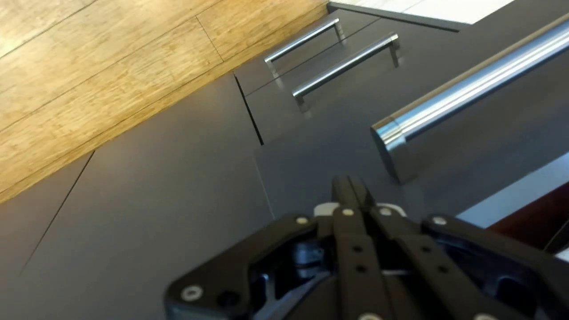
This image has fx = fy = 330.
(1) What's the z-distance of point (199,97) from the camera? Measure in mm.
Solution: 809
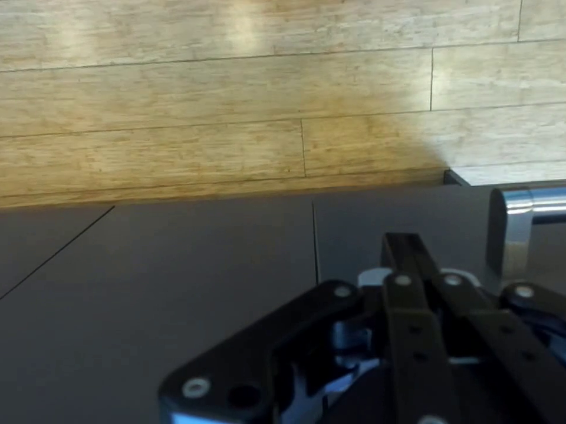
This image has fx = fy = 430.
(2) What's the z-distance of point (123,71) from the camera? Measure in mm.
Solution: 968
